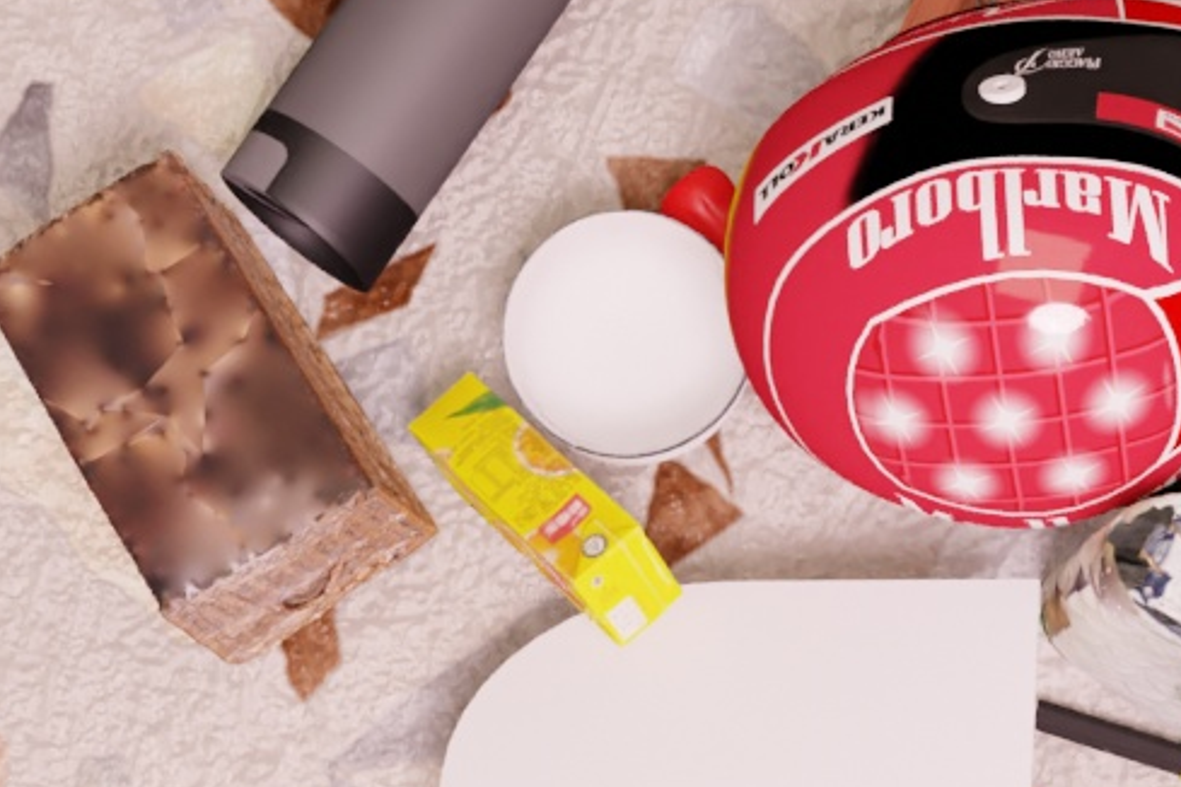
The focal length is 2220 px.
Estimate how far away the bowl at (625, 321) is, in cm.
101.3
